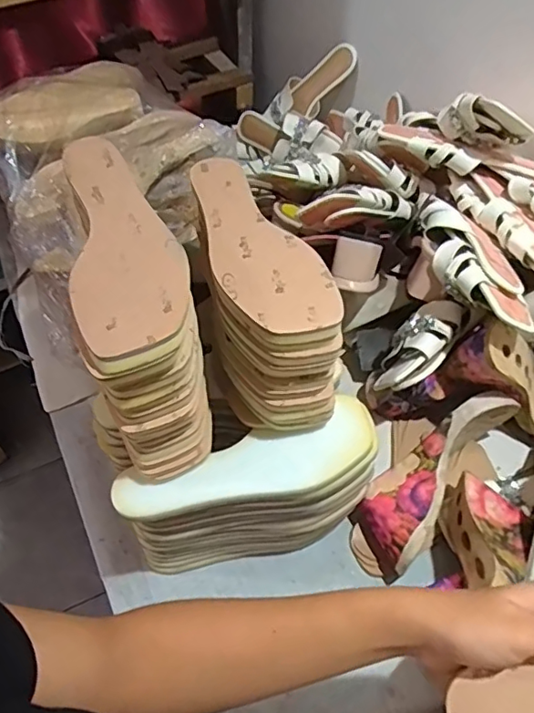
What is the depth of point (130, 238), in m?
0.418
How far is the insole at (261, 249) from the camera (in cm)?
47.8
